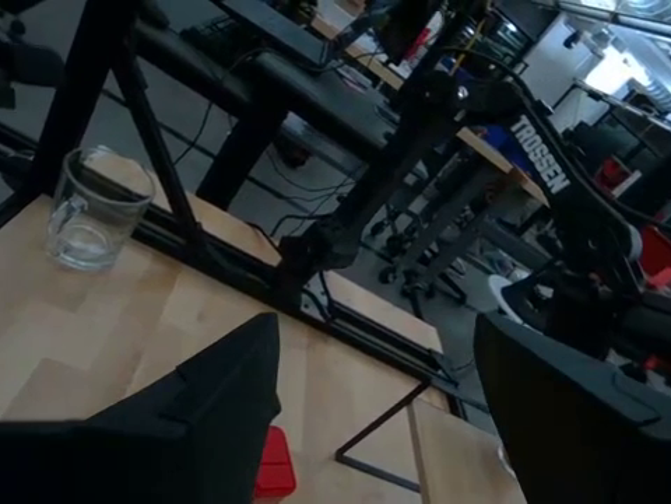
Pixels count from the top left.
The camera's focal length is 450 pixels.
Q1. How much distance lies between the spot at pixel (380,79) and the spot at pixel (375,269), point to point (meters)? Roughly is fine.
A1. 1.39

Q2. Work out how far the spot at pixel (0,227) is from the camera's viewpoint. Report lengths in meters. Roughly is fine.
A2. 0.53

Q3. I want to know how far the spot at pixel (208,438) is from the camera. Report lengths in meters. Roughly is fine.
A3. 0.06

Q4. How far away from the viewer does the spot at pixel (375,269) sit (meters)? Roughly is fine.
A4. 2.90

